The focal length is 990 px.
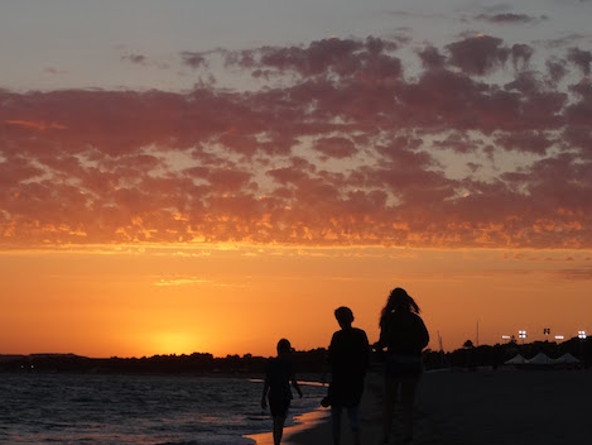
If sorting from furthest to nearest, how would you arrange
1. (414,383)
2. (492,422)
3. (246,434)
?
(246,434) → (492,422) → (414,383)

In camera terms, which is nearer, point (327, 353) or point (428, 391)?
point (327, 353)

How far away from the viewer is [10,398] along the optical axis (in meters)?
68.5

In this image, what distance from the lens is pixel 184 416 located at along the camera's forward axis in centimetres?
4091

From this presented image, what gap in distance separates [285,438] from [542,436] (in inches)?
530

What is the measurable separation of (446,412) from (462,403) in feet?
19.0

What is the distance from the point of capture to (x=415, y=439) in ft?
53.7

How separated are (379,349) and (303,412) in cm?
3142

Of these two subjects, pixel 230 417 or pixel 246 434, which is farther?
pixel 230 417

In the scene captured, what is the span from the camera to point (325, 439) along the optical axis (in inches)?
906

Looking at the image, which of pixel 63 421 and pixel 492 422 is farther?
pixel 63 421

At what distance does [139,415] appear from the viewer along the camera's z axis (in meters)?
42.5

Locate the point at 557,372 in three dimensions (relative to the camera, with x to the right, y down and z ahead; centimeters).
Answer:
(2022, 1160, 7626)

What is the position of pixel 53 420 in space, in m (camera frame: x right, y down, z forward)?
(-9.43, 7.69, 37.94)

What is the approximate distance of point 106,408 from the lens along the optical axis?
50848mm

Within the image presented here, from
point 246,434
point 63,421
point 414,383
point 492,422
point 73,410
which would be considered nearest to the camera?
point 414,383

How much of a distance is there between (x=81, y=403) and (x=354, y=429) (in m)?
45.6

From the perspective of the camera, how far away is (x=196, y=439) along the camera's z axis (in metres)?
26.6

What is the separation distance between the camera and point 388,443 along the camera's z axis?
1510 centimetres

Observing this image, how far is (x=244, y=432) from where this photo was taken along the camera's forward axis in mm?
30240

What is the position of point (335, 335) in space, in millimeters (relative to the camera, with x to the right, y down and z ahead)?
(605, 1751, 15198)

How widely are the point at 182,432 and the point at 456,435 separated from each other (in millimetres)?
15118

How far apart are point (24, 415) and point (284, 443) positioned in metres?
23.1
